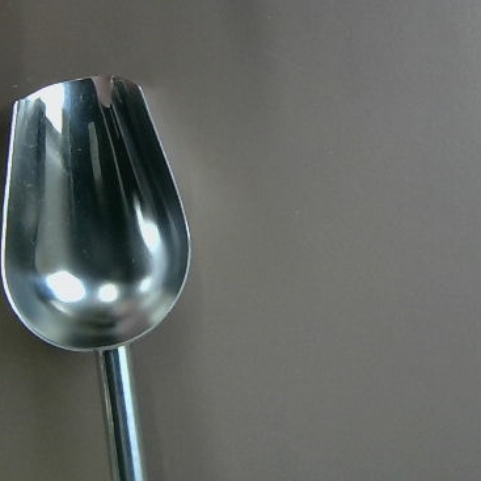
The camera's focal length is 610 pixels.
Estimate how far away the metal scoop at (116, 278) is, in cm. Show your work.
Real span ≈ 9.3 cm
Opposite edges: (2, 270), (183, 283)
Span in the image = √((183 − 2)² + (283 − 270)²) = 181 px
Distance from the camera = focal length × real span / span in the image = 610 × 9.3 / 181 = 31.3 cm
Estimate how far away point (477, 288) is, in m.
0.356
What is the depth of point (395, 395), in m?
0.356
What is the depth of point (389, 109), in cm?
35.2
